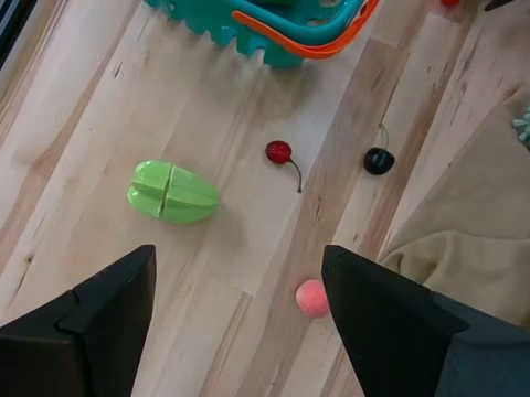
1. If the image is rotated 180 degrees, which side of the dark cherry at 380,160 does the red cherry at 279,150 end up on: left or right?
right
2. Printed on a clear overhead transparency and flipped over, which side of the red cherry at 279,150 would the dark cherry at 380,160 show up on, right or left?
left
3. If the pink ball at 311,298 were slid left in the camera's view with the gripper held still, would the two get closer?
yes
